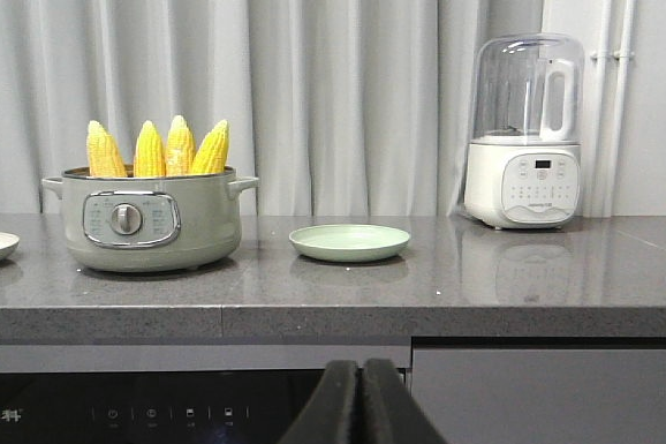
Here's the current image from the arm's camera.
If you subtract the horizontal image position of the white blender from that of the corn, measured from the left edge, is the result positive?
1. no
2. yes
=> 1.
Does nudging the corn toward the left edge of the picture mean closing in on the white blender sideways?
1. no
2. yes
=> 1.
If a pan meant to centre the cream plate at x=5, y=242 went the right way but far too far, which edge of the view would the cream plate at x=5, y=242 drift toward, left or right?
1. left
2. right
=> 2.
